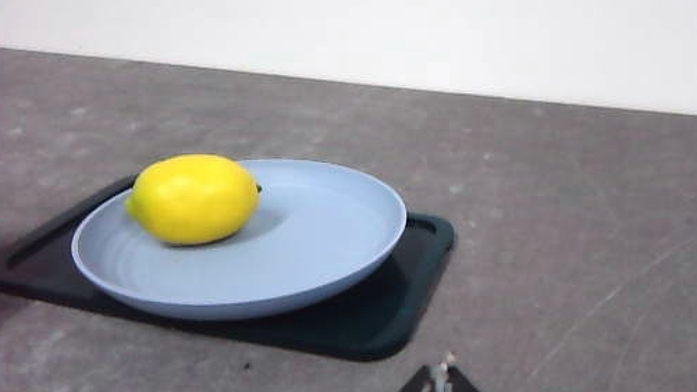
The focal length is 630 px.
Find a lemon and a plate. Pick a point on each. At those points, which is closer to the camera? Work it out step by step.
Lemon: pixel (191, 199), depth ≈ 38.5 cm
Plate: pixel (326, 221), depth ≈ 44.4 cm
Depths: 38.5 < 44.4
Closer: lemon
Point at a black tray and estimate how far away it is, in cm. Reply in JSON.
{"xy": [363, 324], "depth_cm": 35.3}
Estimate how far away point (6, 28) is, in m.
0.845
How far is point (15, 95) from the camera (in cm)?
68.3
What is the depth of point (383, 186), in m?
0.442
